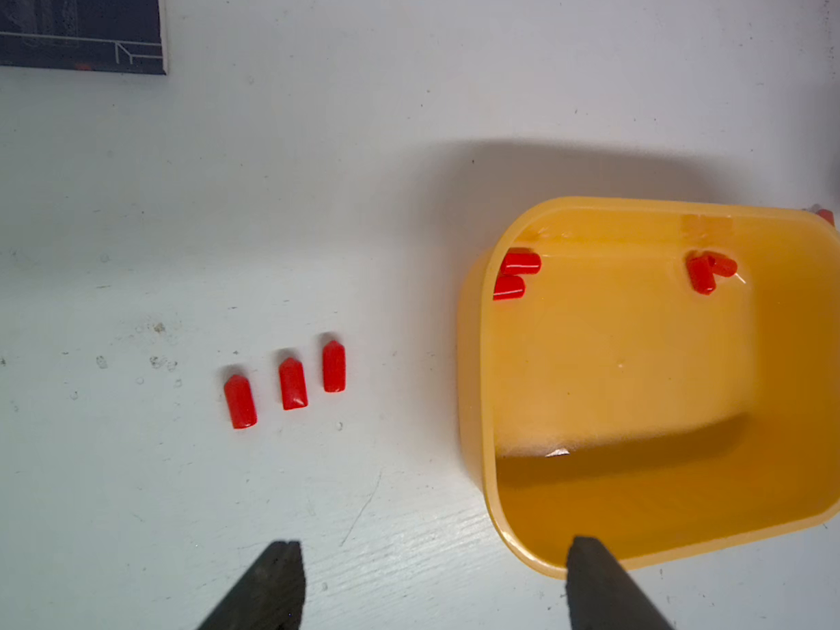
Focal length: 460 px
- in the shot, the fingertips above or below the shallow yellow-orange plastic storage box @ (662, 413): below
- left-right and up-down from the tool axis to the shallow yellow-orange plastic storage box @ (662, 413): right: 0.147 metres / down: 0.110 metres
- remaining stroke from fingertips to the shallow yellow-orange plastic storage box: 0.175 metres
